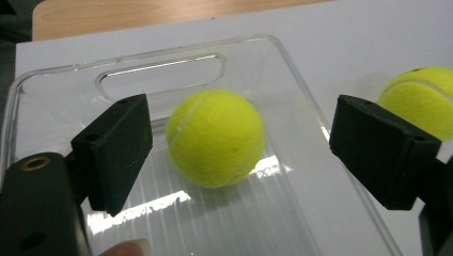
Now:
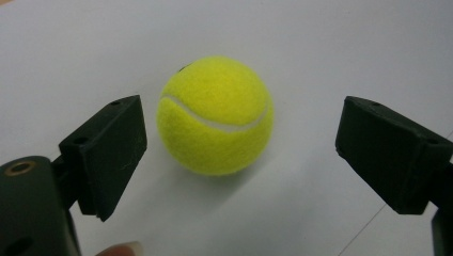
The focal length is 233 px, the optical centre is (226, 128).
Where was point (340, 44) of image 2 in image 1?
out of view
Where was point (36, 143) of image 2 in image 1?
[284, 93]
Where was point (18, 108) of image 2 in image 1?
[273, 70]
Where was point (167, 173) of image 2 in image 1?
hidden
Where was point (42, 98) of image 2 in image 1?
[286, 69]
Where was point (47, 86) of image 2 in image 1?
[289, 63]
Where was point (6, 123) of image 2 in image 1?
[266, 76]
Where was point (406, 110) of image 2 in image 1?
out of view
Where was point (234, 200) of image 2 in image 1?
hidden
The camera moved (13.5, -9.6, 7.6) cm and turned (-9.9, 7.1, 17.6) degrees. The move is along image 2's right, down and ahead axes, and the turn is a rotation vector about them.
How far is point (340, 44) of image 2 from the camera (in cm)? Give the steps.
Match in image 1: out of view, so can't triangulate
Estimated depth ~ 20.4 cm
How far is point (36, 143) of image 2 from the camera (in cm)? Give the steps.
Match in image 1: (284, 93)
Lens distortion: small
Corrected for the turn = (284, 93) rotated by (9.9, -7.1, -17.6) degrees = (237, 40)
Disparity in x = 237 - 36 = 201 px
Pixels from centre = 237 - 226 = 11 px
Depth = (focal length * move right - pixels from centre * move ahead) / disparity = (233 * 13.5 - 11 * 7.6) / 201 = (3145.5 - 83.6) / 201 = 3061.9 / 201 = 15.2 cm
